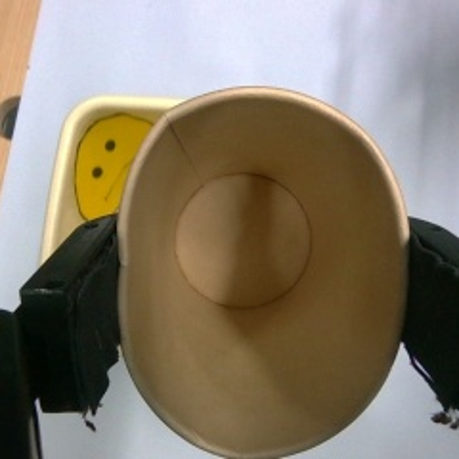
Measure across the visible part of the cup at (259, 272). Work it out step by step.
Real span ≈ 6.2 cm
Edge pixels: (121, 272), (406, 272)
Span in the image = 406 - 121 = 285 px
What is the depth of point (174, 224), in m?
0.15
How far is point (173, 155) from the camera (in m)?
0.10
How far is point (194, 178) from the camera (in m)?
0.14
